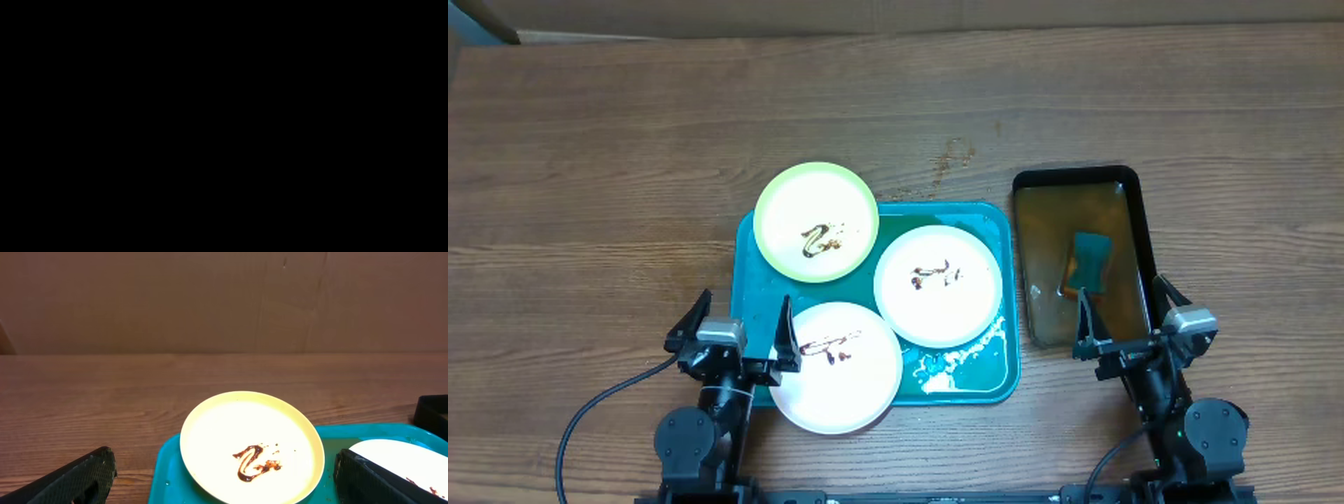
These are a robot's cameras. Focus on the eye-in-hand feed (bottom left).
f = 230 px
TCP to the green plate @ x=252, y=446 along tool axis	165mm
L/R of the green plate @ x=252, y=446 w.r.t. gripper	right
